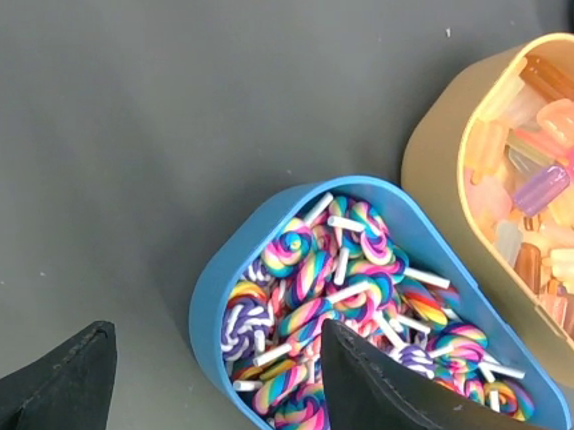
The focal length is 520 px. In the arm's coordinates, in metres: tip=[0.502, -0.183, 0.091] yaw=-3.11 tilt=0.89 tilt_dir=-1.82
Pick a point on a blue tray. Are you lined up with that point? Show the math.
Blue tray: pixel (412, 232)
Where the gripper would land, going straight down: (165, 310)
Error right in the image: about 0.092 m
Error up in the image: about 0.031 m
Image right, in the arm's axes = (cos(yaw), sin(yaw)) = (cos(-3.11), sin(-3.11)) = (-1.000, -0.032)
Image up, in the arm's axes = (-sin(yaw), cos(yaw)) = (0.032, -1.000)
Move = error right * image right + error up * image up = 0.092 * (-1.000, -0.032) + 0.031 * (0.032, -1.000) = (-0.091, -0.034) m
Goal = tip + move = (0.502, -0.183) + (-0.091, -0.034) = (0.411, -0.217) m
Distance to move = sqrt((-0.091)^2 + (-0.034)^2) = 0.097 m
Lined up (within 0.02 m)? 0.097 >= 0.02, so no
